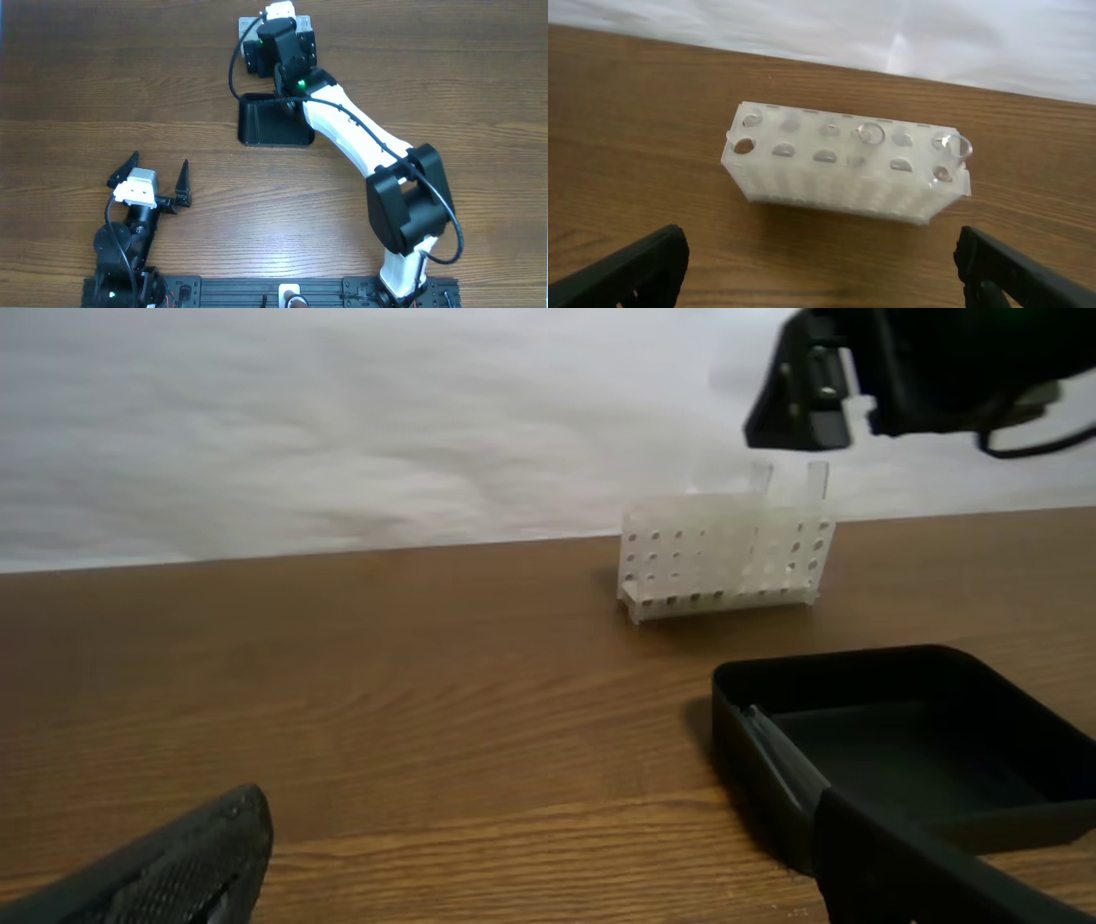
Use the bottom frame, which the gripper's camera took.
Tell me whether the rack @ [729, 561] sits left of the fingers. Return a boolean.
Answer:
false
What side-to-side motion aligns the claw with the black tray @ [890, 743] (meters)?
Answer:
Looks like 0.213 m to the right.
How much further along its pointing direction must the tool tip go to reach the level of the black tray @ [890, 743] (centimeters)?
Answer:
Looks like 22.2 cm.
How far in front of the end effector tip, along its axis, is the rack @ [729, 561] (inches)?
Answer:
14.9 in forward.
